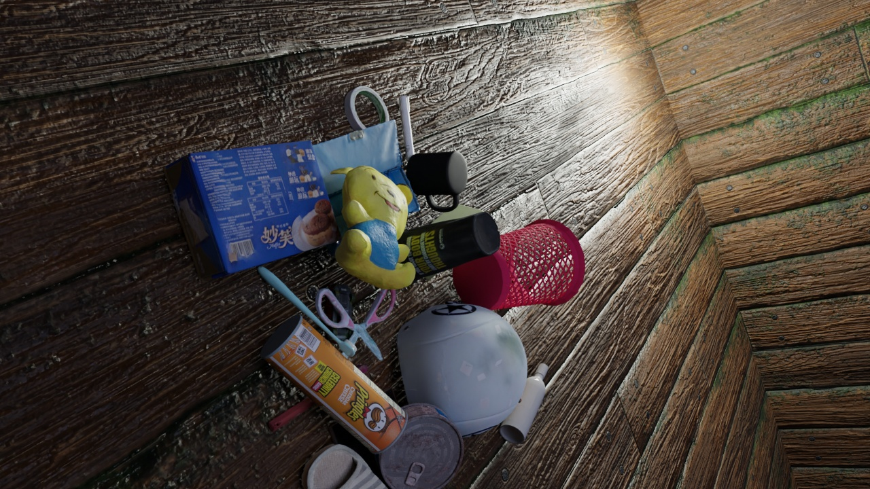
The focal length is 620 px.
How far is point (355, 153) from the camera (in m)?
1.009
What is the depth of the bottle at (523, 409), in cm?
127.0
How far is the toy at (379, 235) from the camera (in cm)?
92.1
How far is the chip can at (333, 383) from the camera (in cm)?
86.3
